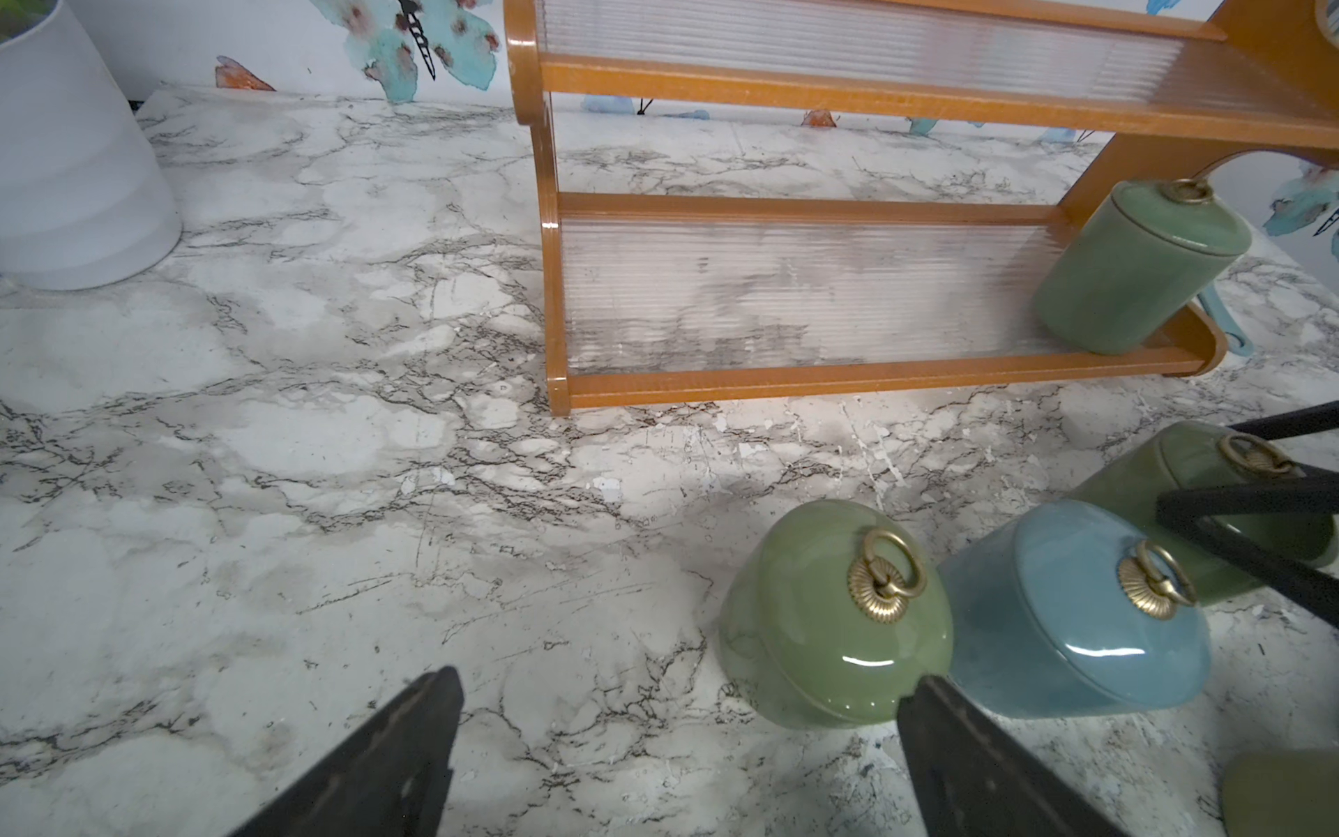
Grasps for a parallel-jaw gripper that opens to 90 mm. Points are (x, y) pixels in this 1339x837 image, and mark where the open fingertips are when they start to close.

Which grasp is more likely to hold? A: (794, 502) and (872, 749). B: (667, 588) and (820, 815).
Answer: A

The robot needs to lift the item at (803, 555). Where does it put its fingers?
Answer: [[769, 499], [909, 723]]

